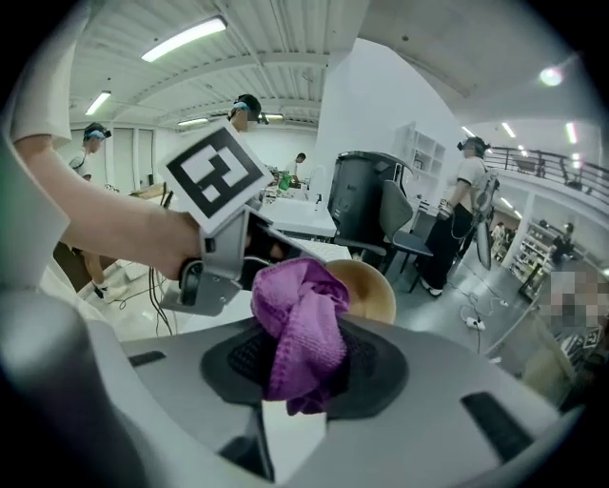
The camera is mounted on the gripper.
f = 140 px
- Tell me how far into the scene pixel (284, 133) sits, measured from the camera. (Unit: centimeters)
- 329.9 centimeters.
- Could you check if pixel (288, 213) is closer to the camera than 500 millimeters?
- No.
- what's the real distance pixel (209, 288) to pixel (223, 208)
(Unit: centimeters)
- 7.2 centimeters.
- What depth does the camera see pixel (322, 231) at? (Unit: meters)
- 0.746 meters.
